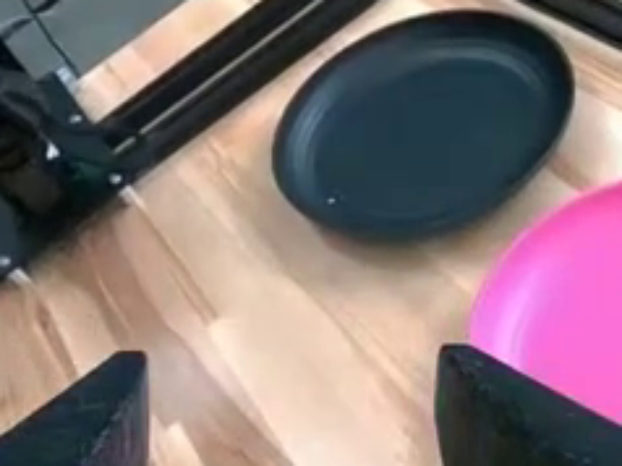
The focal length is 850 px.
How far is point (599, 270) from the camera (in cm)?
44.8
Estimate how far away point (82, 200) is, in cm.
67.1
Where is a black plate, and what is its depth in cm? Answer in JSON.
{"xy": [422, 124], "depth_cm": 57.1}
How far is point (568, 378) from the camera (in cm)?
42.1
